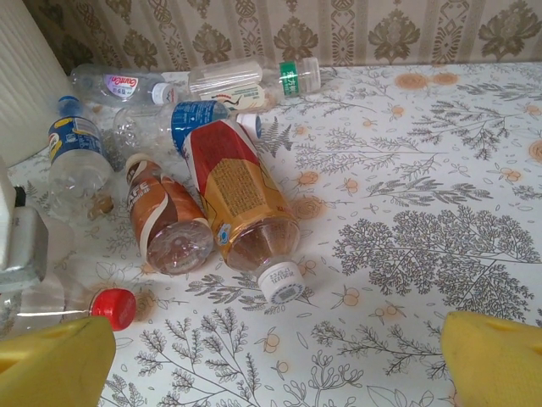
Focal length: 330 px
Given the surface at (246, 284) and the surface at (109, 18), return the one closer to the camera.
Of the two, the surface at (246, 284) and the surface at (109, 18), the one nearest the camera is the surface at (246, 284).
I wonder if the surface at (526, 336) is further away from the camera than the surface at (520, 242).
no
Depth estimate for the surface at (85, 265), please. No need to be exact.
The range from the camera to the surface at (85, 265) is 12 in.
